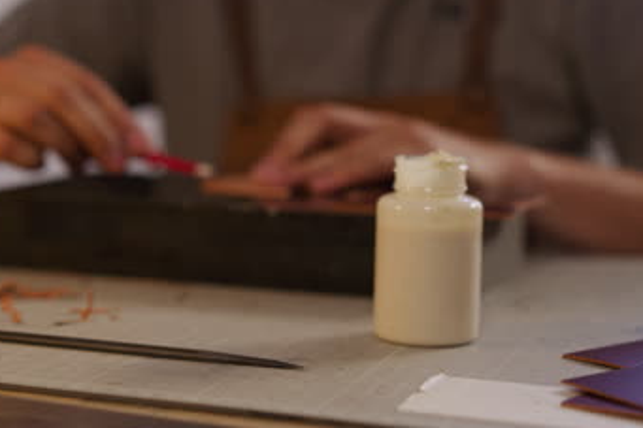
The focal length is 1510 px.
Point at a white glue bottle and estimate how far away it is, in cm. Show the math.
Pixel: (428, 255)
Endpoints: (427, 345), (430, 153)
Size in pixels = sqrt((430 - 427)^2 + (345 - 153)^2) = 192 px
Actual size ≈ 9.0 cm
Depth = focal length * actual size / size in pixels = 1510 * 9.0 / 192 = 70.8 cm
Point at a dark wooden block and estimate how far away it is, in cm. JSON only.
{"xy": [178, 236], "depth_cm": 85.5}
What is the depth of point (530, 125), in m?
1.158
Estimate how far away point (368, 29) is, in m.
1.162
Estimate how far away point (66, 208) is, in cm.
87.6
